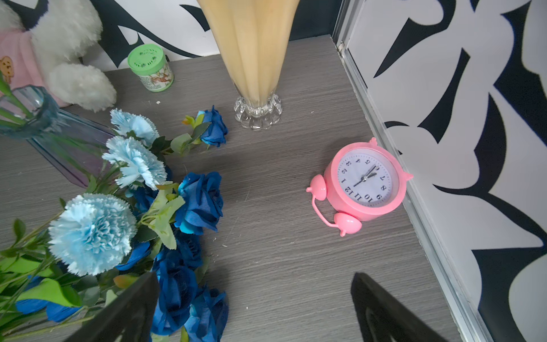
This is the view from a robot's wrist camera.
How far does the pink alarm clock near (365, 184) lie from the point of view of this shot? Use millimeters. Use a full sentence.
Looking through the camera, the pink alarm clock near (365, 184) is about 279 mm away.
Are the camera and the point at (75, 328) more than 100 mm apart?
Yep
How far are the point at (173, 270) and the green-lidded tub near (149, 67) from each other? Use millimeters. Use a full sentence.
The Euclidean distance from the point at (173, 270) to the green-lidded tub near (149, 67) measures 336 mm.
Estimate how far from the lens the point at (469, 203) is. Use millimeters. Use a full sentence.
The point at (469, 203) appears at a camera distance of 266 mm.
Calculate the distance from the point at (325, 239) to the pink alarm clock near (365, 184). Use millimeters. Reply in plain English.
Straight-line distance, the point at (325, 239) to the pink alarm clock near (365, 184): 96 mm.
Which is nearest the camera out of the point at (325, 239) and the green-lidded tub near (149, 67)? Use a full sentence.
Looking at the point at (325, 239) and the green-lidded tub near (149, 67), the camera sits closer to the point at (325, 239).
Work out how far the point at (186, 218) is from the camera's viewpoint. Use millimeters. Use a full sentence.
The point at (186, 218) lies at roughly 219 mm from the camera.
